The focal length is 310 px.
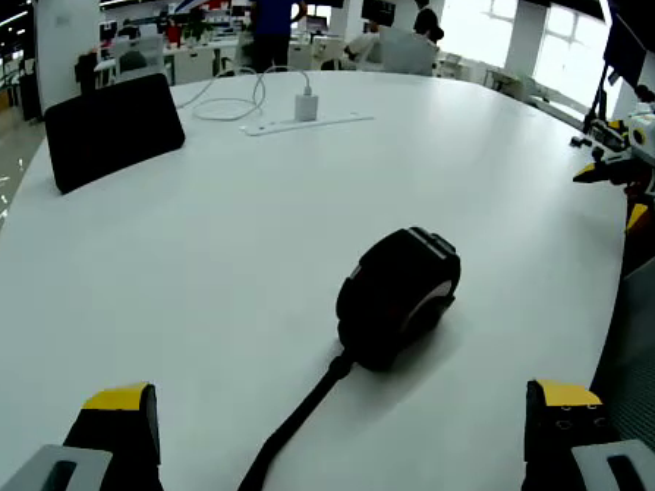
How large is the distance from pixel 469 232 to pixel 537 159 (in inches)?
18.46

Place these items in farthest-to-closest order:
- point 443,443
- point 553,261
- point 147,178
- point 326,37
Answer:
point 326,37 → point 147,178 → point 553,261 → point 443,443

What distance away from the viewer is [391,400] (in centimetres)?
18.6

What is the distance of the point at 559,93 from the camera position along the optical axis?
359.8 centimetres

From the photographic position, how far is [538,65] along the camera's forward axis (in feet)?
12.09

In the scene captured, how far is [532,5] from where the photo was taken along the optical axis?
3.20 metres

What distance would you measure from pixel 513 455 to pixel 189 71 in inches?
133.20

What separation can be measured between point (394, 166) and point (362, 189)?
10.1cm

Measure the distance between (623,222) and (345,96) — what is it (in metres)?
0.77

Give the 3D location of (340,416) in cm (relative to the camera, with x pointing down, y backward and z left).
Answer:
(10.8, -17.6, -0.6)

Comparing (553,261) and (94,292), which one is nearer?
(94,292)

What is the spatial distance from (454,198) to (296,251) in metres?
0.24

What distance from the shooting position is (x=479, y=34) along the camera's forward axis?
4.24 m

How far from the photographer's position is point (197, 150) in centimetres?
44.6

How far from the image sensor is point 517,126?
0.84 meters

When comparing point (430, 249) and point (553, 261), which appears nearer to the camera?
point (430, 249)

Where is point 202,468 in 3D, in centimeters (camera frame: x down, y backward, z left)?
(13.1, -13.9, 7.7)

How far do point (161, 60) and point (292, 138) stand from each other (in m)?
2.76

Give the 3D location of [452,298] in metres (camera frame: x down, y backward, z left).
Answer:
(0.041, -0.220, -0.093)

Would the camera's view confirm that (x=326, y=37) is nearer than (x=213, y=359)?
No

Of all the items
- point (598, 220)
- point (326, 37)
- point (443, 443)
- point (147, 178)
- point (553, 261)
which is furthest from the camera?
point (326, 37)

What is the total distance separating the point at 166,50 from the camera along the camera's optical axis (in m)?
2.29

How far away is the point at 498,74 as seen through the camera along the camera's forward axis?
399.9cm
